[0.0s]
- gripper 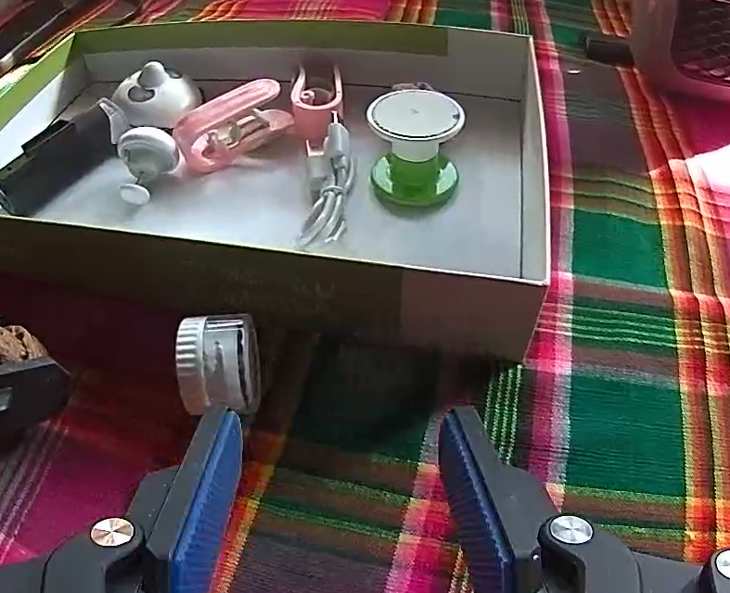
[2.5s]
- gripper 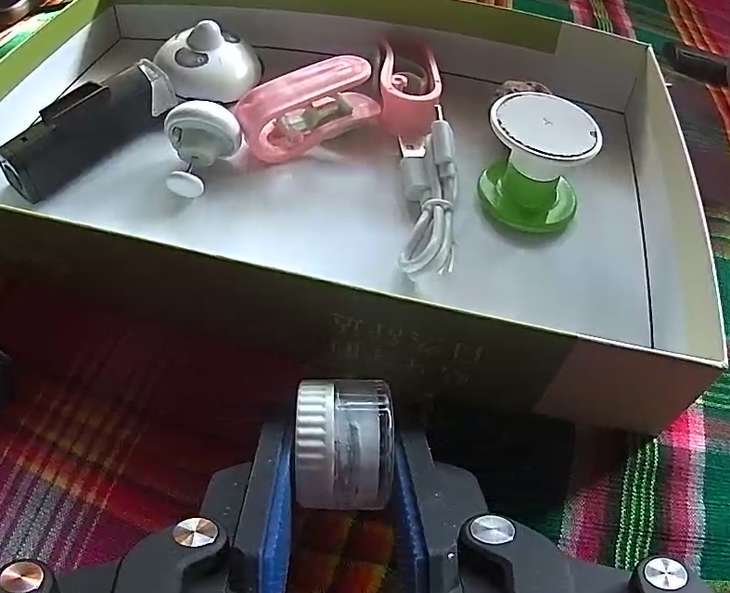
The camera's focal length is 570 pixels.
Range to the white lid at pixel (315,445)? 101 mm
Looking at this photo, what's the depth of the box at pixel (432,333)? 117 mm
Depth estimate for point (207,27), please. 192 mm
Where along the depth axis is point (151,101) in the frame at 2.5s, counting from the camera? 186 mm
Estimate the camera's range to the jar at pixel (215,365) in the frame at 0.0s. 138 mm
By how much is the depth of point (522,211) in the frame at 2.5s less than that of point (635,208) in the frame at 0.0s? 37 mm
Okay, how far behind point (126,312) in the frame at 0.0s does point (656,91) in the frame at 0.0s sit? 90 mm
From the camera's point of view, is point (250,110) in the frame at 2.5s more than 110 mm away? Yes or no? Yes
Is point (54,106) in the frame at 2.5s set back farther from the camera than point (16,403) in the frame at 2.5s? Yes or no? Yes
